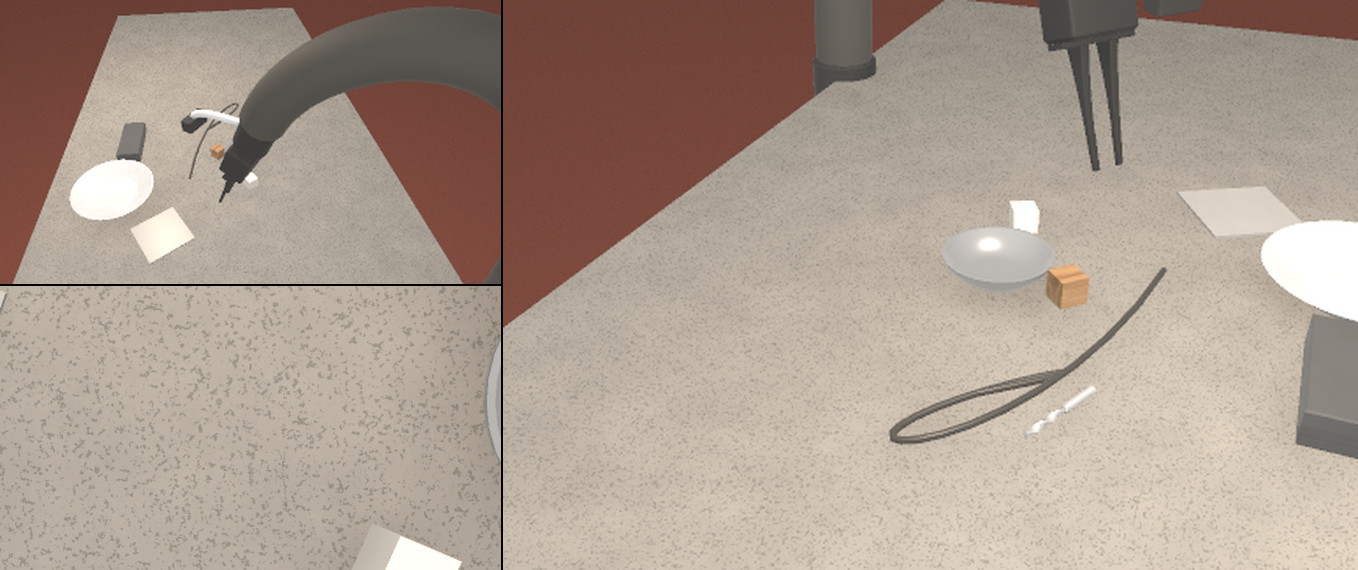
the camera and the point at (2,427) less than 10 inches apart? yes
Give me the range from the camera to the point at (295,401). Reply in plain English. About 8.7 inches from the camera.
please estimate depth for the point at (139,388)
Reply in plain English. 8.2 inches or so.
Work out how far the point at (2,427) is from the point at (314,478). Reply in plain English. About 5.0 inches apart.
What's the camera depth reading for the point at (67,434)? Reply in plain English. Close to 8.0 inches.
